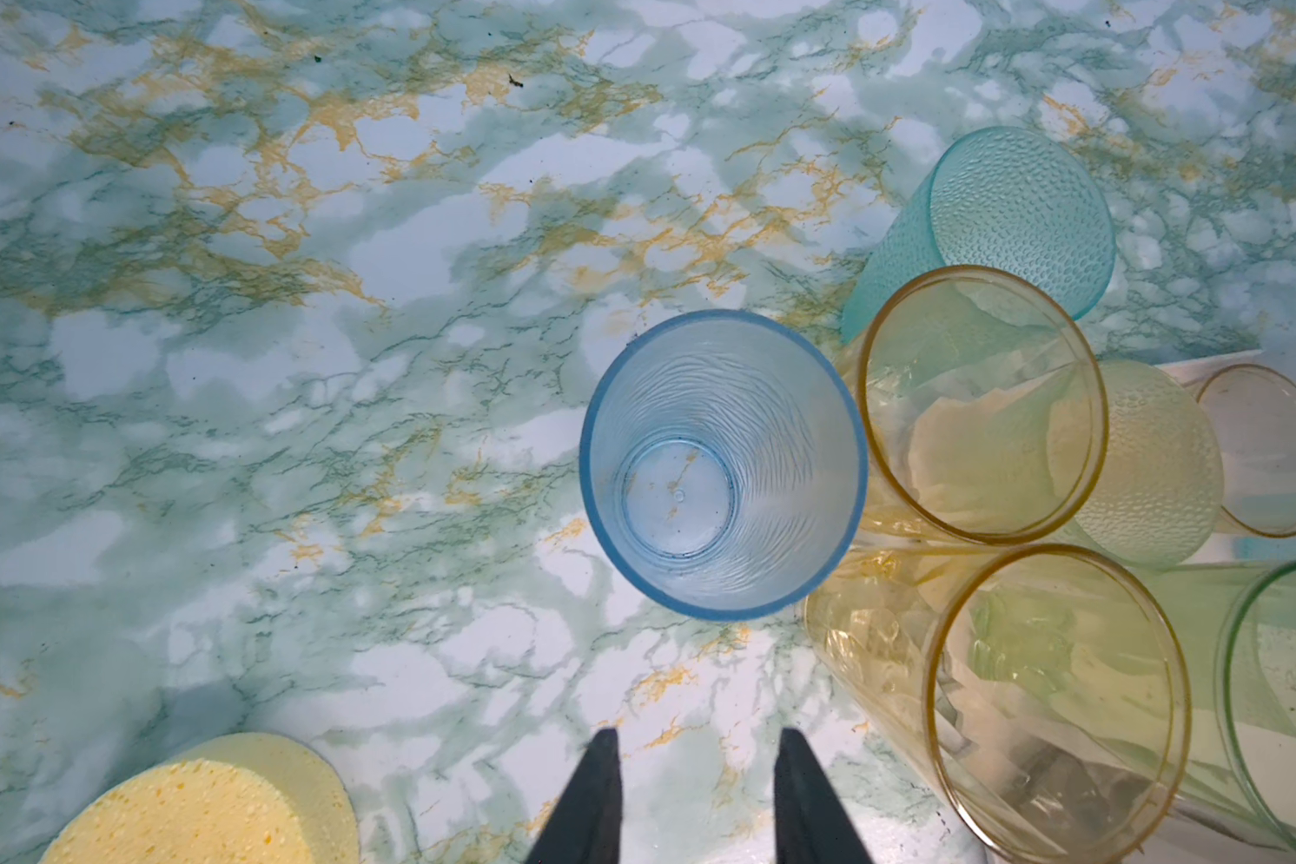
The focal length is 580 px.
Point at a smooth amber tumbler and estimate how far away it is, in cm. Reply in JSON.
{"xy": [910, 623], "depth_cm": 18.0}
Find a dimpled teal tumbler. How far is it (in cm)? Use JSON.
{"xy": [1008, 207], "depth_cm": 23.0}
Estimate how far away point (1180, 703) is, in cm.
17.2
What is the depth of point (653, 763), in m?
0.277
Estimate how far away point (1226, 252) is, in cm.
38.0
